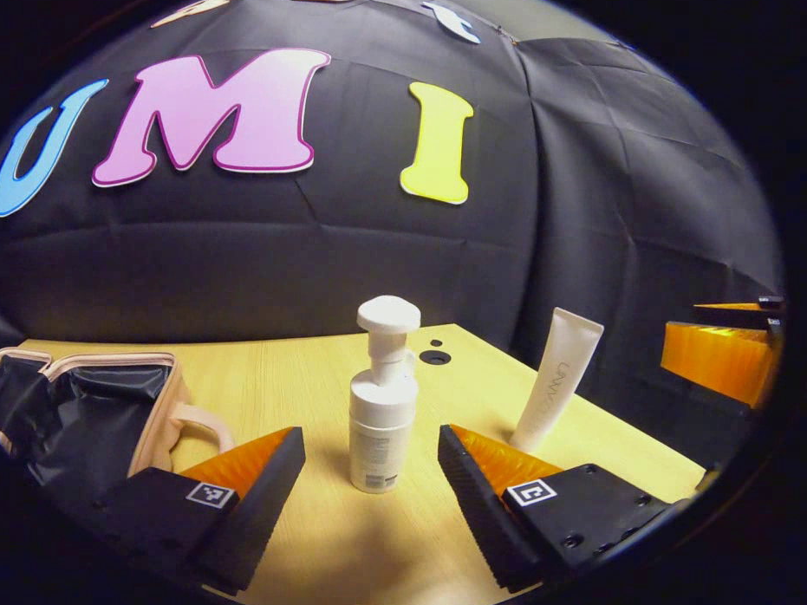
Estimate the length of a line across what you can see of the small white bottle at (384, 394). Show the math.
Real size ≈ 3.7 cm
Endpoints: (351, 392), (416, 397)
Apparent size = √((416 − 351)² + (397 − 392)²) = 65 px
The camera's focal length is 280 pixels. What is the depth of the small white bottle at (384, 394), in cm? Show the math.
Distance from the camera = focal length × real size ÷ apparent size = 280 × 3.7 ÷ 65 = 15.9 cm
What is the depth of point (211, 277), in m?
0.397
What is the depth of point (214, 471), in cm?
7.6
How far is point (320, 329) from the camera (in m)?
0.526
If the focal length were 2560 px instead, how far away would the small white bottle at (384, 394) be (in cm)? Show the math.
Distance from the camera = focal length × real size ÷ apparent size = 2560 × 3.7 ÷ 65 = 145.7 cm
